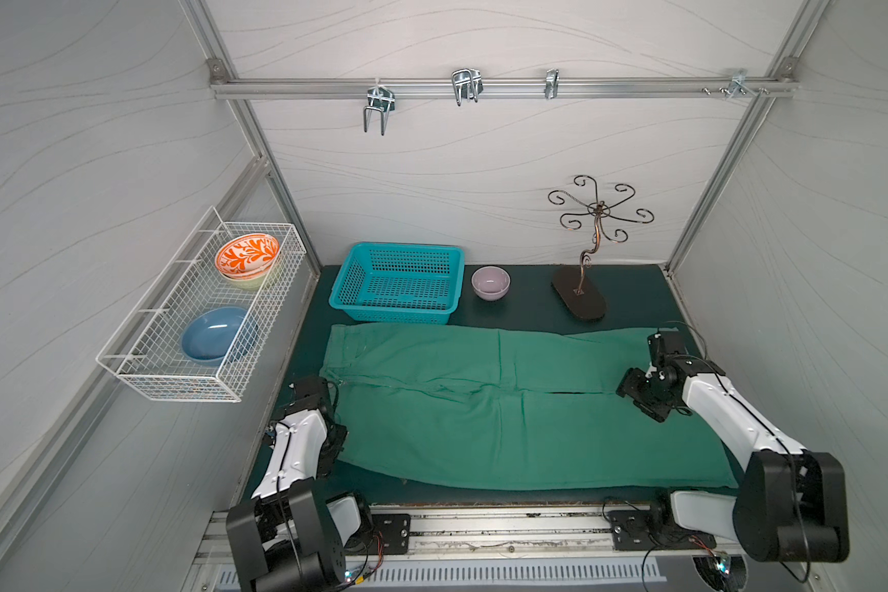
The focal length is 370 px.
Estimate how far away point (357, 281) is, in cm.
114.2
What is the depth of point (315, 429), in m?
0.576
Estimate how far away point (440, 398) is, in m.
0.933
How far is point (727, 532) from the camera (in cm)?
52.0
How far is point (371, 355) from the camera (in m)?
1.009
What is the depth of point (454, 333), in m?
1.046
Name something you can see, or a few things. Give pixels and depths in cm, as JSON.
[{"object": "green long pants", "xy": [438, 406], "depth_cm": 91.7}, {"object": "small pink bowl", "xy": [487, 282], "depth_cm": 114.5}, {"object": "aluminium base rail", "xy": [423, 534], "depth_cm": 76.0}, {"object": "teal plastic basket", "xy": [376, 282], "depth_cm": 119.1}, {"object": "dark metal jewelry stand", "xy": [571, 283], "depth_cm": 115.2}]
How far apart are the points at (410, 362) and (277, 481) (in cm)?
56.0
